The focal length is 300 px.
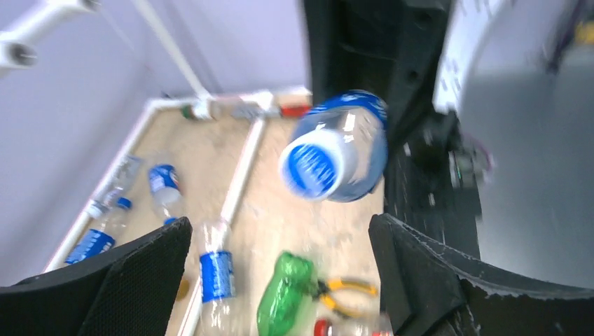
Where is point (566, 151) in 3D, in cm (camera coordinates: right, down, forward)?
(46.5, -3.0, 52.2)

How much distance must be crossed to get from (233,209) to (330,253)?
0.721 feet

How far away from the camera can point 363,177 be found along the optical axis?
15.9cm

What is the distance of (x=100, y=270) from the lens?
79mm

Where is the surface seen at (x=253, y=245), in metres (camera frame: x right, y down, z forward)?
(-0.090, 0.145, 0.581)

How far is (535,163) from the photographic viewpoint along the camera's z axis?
52.5cm

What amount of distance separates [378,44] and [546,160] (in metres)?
0.505

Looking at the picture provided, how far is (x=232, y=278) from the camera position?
0.507m

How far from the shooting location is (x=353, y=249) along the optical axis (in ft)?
1.733

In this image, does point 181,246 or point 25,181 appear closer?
point 181,246

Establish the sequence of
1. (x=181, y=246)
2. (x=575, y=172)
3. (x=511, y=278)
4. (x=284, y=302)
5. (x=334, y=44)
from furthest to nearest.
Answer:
(x=575, y=172), (x=284, y=302), (x=334, y=44), (x=181, y=246), (x=511, y=278)

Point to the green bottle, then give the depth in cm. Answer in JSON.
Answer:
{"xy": [284, 297], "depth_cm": 46.1}

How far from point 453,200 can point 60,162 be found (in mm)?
832

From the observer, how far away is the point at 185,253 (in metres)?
0.133

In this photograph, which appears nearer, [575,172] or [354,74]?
[354,74]

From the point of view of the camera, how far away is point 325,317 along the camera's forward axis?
47.7 cm

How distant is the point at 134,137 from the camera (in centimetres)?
84.3

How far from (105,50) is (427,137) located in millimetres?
819
